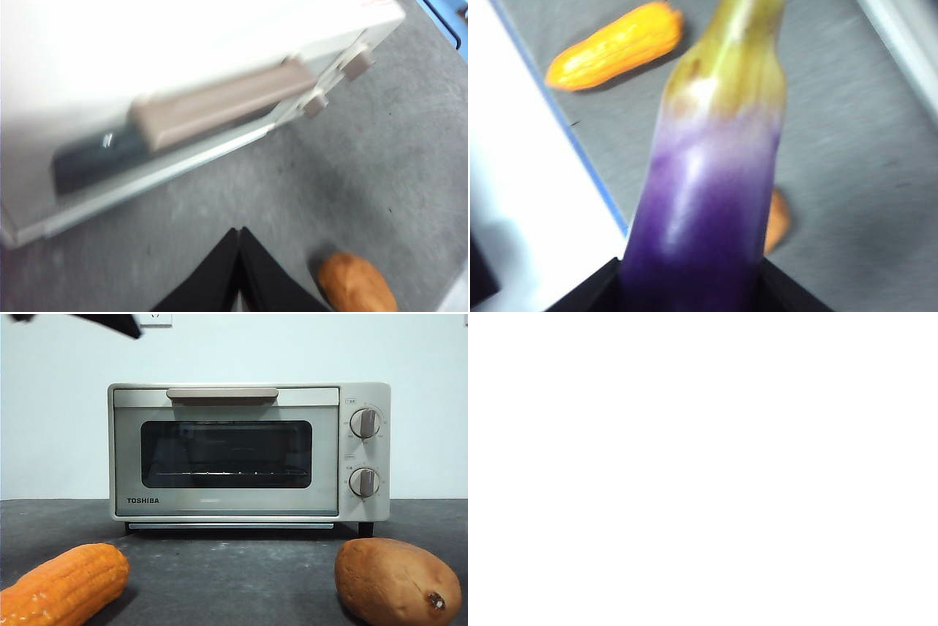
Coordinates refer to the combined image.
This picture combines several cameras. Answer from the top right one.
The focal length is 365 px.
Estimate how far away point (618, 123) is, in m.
0.37
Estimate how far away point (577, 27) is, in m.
0.38
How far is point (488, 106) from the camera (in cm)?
37.8
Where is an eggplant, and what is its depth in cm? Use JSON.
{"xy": [703, 221], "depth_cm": 9.4}
